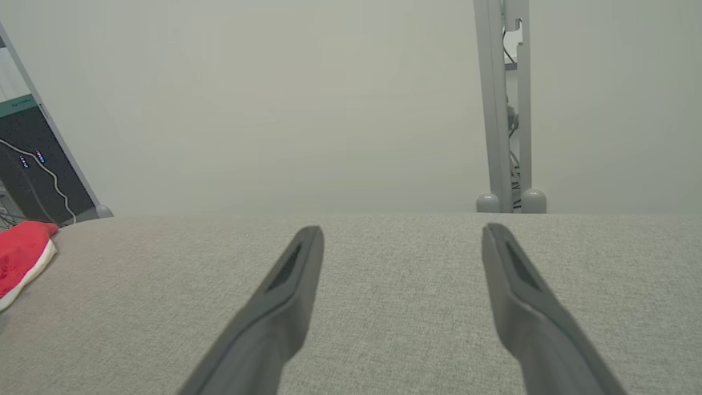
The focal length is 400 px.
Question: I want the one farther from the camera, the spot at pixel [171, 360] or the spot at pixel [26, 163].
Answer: spot at pixel [26, 163]

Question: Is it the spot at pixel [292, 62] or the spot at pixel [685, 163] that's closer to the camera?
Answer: spot at pixel [685, 163]

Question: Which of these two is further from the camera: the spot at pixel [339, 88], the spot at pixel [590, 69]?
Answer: spot at pixel [339, 88]

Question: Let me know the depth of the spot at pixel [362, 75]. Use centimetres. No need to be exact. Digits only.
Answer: 63

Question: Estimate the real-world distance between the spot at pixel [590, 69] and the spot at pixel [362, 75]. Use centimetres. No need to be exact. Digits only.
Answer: 33

